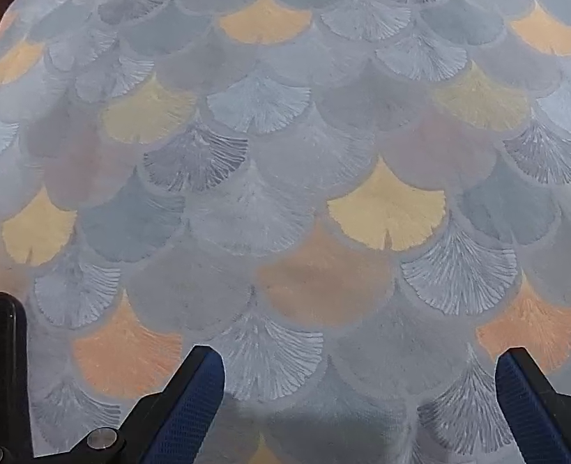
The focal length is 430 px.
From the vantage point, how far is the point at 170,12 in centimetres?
25.5

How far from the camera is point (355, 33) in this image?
0.776ft

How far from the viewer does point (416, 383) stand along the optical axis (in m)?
0.171

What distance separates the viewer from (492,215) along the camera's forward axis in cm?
19.3

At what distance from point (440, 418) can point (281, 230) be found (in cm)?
11.2

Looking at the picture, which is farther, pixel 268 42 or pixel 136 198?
pixel 268 42

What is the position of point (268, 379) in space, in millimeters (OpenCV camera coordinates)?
(-8, 63, 177)

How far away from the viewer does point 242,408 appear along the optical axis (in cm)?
17.4

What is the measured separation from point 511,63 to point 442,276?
0.148m

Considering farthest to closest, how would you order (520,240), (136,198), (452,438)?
1. (136,198)
2. (520,240)
3. (452,438)

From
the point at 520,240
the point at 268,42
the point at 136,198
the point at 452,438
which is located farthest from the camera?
the point at 268,42

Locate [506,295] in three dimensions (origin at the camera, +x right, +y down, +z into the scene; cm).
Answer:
(10.2, 3.0, 17.9)

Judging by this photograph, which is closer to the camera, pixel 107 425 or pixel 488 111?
pixel 107 425

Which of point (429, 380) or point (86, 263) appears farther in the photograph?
point (86, 263)

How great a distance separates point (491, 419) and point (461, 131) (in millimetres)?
147

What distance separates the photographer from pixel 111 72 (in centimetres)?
24.2

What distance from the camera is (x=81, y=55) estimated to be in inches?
9.84

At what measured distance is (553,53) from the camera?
0.225 m

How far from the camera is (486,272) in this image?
0.604 feet

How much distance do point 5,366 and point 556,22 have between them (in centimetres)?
40.4

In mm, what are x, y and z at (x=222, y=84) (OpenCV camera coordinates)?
(-37, -82, 230)

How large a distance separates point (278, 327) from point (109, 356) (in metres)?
0.083

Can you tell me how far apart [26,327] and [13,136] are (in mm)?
123
